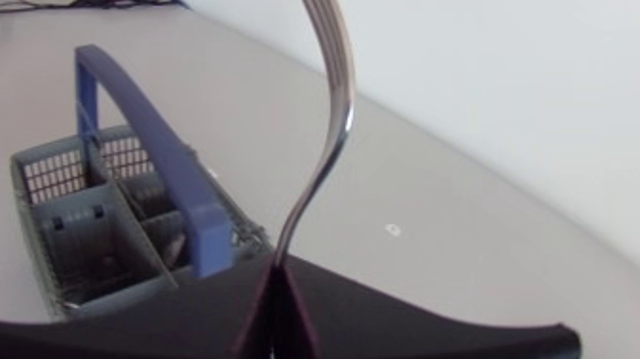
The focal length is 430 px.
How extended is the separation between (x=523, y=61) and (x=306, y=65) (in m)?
0.43

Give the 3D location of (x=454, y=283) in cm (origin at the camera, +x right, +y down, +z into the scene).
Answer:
(15.7, 12.2, 47.4)

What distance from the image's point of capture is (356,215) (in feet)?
1.74

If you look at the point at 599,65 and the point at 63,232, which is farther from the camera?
the point at 599,65

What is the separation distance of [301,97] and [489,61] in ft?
1.06

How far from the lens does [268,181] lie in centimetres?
53.9

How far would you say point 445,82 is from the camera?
0.70 m

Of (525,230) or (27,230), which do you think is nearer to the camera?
(27,230)

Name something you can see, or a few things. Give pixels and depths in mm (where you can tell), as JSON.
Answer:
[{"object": "basket", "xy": [120, 219], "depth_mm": 305}, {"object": "fork", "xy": [337, 76]}]

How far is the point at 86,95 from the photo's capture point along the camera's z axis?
0.999 feet

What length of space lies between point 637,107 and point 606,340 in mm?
338

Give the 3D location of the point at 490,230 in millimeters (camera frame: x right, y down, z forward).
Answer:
(239, 74, 569)

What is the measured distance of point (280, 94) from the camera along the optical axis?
0.73 meters

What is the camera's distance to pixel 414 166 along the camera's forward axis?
0.65 metres

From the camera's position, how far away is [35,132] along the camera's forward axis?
0.49 m

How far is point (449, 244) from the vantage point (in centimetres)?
52.6

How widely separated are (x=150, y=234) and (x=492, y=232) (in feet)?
1.49

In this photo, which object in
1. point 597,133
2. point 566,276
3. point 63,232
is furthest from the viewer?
point 597,133
